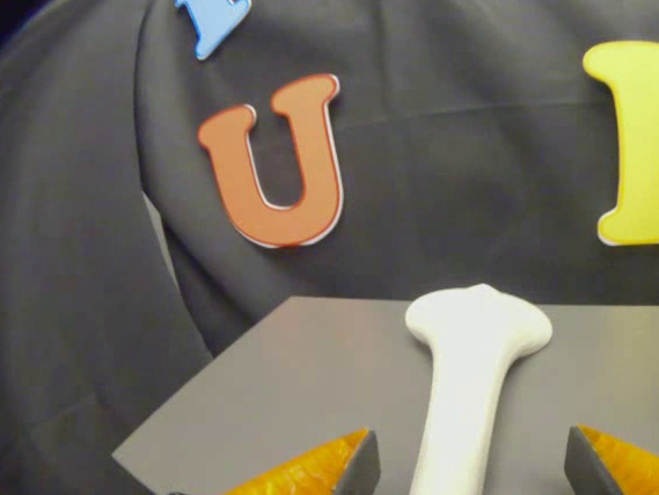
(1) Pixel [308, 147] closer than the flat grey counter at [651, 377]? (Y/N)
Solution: N
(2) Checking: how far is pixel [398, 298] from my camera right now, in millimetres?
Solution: approximately 546 millimetres
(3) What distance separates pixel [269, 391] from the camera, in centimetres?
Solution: approximately 27.5 centimetres
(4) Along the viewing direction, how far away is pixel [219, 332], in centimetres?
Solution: approximately 76.4 centimetres
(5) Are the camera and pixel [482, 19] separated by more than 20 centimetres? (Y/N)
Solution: Y
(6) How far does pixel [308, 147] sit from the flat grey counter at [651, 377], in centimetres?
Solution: approximately 51.4 centimetres
